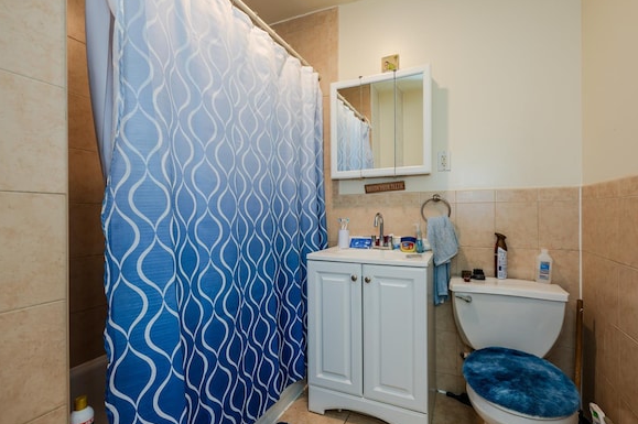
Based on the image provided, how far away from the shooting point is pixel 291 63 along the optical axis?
160 cm

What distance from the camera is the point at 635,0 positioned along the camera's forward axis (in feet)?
2.99

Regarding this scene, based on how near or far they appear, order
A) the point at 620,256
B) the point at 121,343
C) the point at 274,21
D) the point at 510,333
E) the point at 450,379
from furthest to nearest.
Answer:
the point at 274,21
the point at 450,379
the point at 510,333
the point at 620,256
the point at 121,343

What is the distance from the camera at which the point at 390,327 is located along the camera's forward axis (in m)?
1.30

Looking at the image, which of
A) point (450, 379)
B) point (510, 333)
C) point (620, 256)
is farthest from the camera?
point (450, 379)

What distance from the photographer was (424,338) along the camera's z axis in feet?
4.02

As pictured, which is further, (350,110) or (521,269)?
(350,110)

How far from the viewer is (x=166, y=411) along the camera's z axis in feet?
2.80

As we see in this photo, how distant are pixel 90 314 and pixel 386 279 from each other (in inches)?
63.7

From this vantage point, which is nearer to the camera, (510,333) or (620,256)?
(620,256)

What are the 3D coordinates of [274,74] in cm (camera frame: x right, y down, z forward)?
(-22, -72, 146)

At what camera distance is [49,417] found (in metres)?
0.63

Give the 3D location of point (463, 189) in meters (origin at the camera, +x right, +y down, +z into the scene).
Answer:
(0.82, -0.12, 1.53)

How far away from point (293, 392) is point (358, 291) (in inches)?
31.3

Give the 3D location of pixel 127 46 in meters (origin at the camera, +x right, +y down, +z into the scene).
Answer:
(-0.55, -0.48, 0.83)

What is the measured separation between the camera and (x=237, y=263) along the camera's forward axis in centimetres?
119

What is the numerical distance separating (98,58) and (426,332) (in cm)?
156

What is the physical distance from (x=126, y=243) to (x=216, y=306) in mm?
427

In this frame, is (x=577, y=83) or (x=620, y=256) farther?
(x=577, y=83)

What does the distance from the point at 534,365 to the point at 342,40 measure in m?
2.06

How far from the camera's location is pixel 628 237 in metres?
0.93

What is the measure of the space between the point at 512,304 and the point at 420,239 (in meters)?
0.51

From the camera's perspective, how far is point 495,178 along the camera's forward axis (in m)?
1.47
